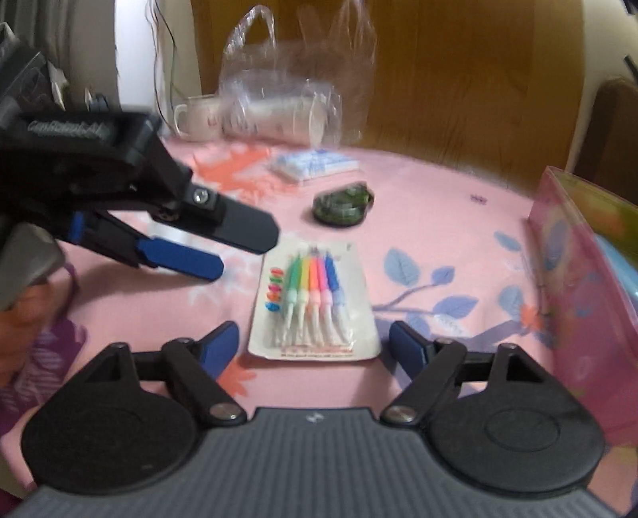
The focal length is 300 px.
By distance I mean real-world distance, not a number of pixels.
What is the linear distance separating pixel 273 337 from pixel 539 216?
29.8 centimetres

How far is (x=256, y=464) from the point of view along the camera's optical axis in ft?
0.138

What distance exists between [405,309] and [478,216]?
0.183 metres

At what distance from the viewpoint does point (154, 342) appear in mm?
146

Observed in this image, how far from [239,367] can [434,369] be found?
0.099m

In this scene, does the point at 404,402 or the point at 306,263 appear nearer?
the point at 404,402

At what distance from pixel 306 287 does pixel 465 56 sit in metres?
0.410

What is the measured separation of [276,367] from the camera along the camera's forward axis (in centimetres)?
14.0

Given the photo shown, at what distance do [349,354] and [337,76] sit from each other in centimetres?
45.5

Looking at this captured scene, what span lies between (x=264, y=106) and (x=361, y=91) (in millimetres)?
160

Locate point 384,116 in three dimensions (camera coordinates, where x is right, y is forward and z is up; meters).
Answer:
(0.116, 0.444, 0.231)

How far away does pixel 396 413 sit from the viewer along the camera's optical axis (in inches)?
2.24

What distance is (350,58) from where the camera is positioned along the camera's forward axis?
404mm

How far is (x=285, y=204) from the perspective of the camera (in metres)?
0.282

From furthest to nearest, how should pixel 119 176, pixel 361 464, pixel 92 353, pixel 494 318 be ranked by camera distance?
pixel 494 318 > pixel 92 353 > pixel 119 176 > pixel 361 464

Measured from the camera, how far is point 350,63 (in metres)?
0.410

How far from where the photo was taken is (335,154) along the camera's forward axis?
0.382m

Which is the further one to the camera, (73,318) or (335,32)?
(335,32)

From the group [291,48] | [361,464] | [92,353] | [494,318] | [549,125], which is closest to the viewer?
[361,464]

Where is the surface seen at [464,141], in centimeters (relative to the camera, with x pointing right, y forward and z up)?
(23.5, 39.7, 18.1)

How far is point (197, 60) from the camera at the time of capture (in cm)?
54.7

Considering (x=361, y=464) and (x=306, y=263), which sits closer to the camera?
(x=361, y=464)

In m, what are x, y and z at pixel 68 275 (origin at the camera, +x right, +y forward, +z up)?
(-0.202, 0.182, -0.016)
